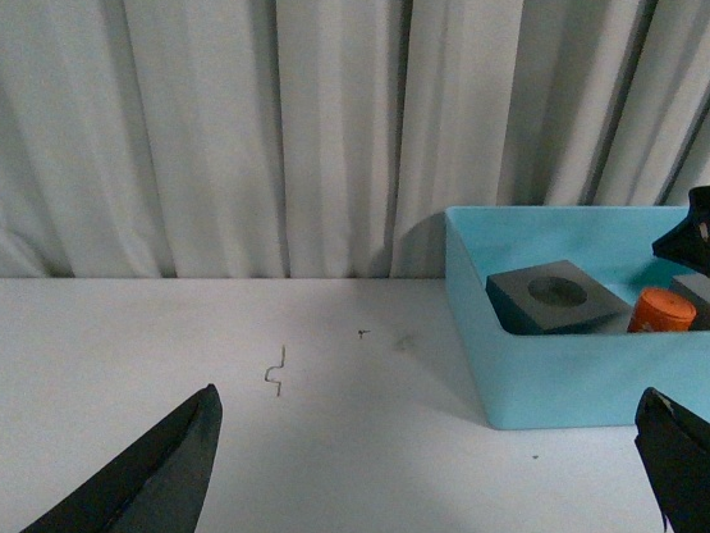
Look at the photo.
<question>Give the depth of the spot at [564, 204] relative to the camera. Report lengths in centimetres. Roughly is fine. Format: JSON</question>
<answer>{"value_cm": 57}</answer>
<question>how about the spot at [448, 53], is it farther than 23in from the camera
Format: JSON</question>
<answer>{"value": false}</answer>
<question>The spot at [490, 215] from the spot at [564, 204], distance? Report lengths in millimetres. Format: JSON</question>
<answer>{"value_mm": 90}</answer>
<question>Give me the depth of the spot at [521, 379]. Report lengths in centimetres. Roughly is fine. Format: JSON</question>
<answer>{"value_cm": 37}</answer>
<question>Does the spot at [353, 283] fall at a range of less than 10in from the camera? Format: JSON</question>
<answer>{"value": false}</answer>
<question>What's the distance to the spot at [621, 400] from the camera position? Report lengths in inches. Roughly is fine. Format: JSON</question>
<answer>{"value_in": 15}</answer>
